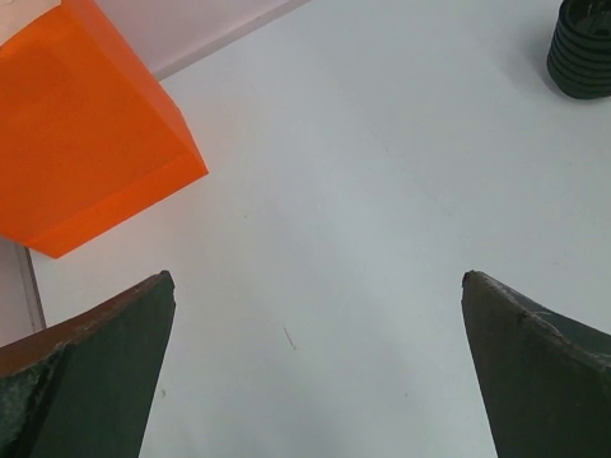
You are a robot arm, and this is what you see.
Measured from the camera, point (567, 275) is forty-six centimetres away.
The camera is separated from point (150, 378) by thirteen centimetres.
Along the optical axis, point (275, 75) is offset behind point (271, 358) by thirteen centimetres.
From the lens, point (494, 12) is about fifty-eight centimetres away.
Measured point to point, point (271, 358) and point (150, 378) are thirty-seven centimetres apart.
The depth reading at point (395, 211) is fifty-two centimetres.
